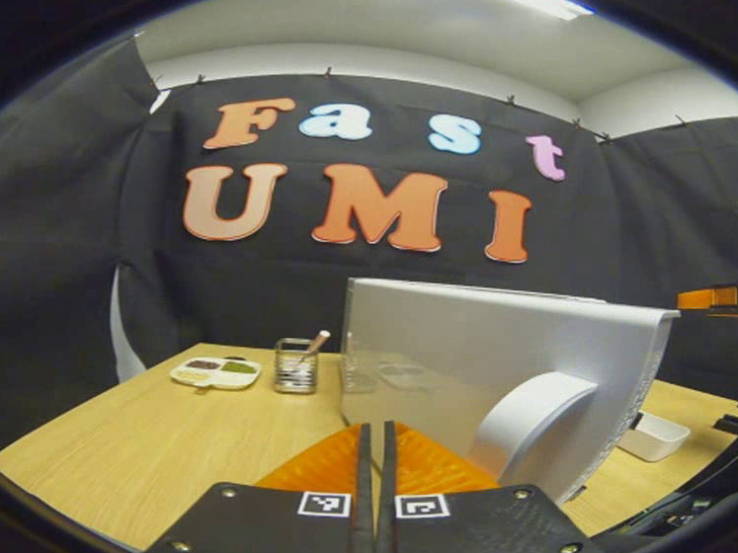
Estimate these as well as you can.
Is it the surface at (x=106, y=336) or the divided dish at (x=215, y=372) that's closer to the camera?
divided dish at (x=215, y=372)

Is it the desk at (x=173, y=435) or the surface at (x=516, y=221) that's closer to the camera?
desk at (x=173, y=435)

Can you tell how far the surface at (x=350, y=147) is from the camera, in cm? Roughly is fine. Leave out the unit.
92

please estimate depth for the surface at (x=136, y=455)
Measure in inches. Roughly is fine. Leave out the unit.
9

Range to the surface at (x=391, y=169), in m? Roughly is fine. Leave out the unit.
0.93

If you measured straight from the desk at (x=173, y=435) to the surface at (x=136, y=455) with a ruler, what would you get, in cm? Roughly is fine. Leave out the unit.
7

